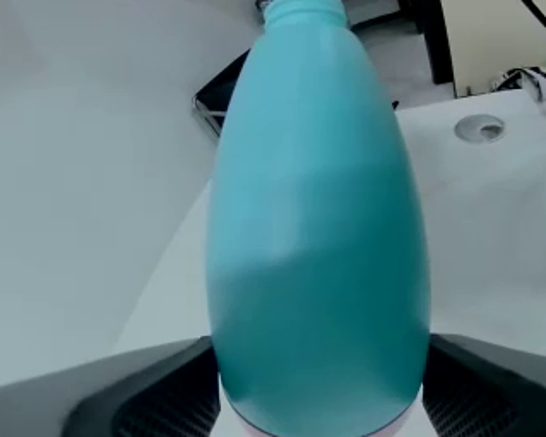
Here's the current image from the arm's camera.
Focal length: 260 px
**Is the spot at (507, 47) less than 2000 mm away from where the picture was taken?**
Yes

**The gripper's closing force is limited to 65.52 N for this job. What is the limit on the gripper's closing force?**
The closing force is limited to 65.52 N.

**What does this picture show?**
A gripper with dark pads holds a smooth teal bottle over a white surface, with some dark items in the background.

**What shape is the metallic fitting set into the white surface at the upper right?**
It is round, looking like an oval from this angle.

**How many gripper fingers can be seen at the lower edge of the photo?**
Two

